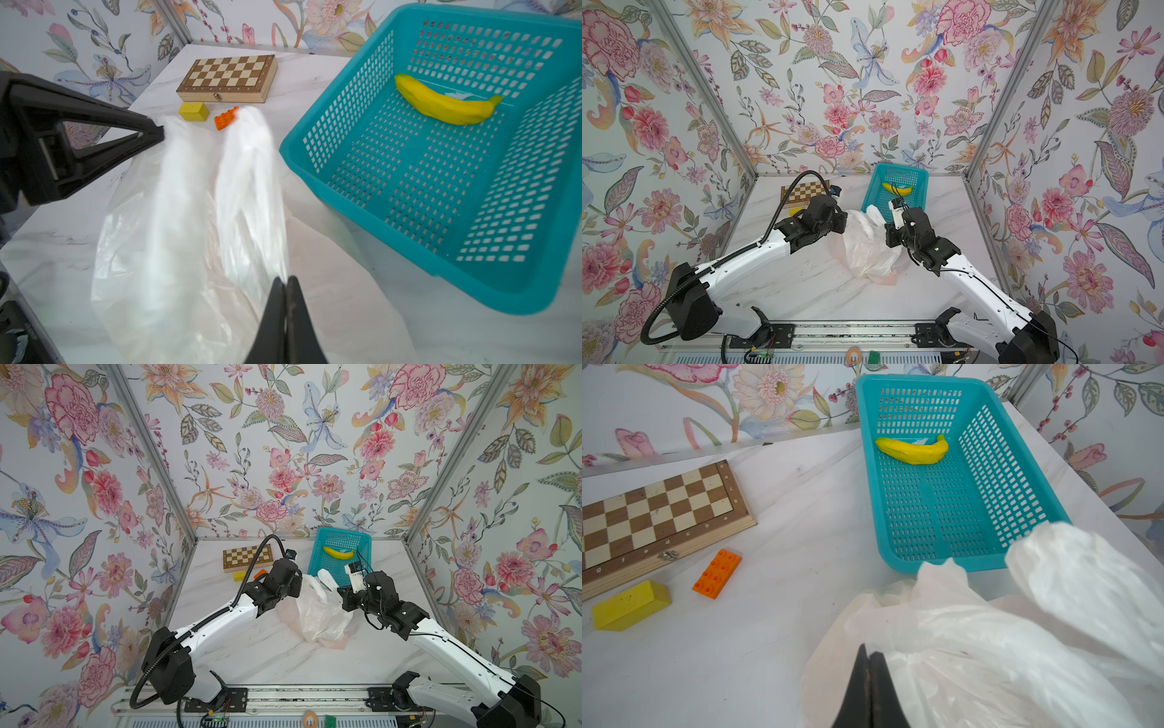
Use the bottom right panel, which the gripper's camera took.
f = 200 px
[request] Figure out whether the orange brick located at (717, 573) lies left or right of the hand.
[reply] Left.
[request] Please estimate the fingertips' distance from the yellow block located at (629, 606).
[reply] 33 cm.
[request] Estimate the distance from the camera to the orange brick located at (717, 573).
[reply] 29 cm.
